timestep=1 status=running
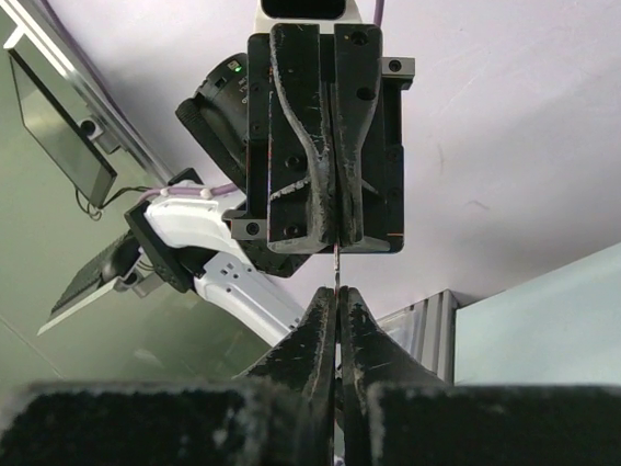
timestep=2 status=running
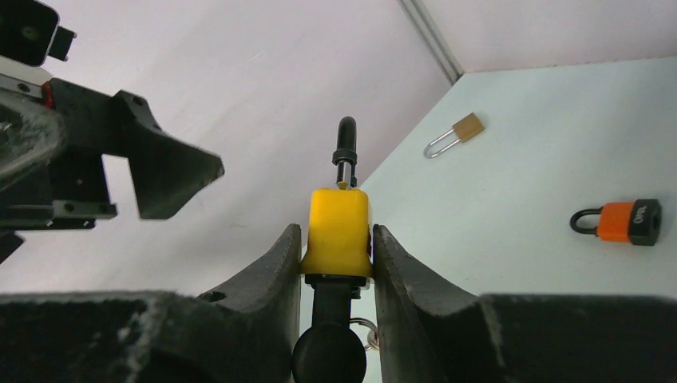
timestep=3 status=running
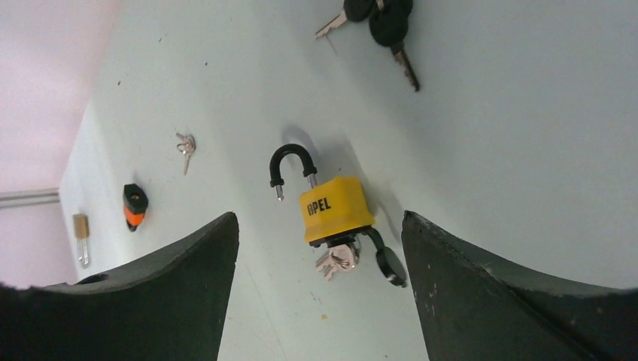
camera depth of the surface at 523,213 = 6.2 inches
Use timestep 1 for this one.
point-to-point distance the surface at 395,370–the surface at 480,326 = 25.2 inches
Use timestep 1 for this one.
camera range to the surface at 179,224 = 18.9 inches
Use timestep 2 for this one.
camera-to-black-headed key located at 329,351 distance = 3.9 inches
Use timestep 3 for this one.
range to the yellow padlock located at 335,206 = 7.9 inches
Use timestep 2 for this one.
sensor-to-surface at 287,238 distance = 4.8 inches
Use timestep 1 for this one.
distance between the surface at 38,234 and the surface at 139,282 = 18.8 inches
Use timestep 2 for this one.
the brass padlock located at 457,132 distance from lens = 24.5 inches
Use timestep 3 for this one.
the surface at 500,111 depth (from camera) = 6.3 inches
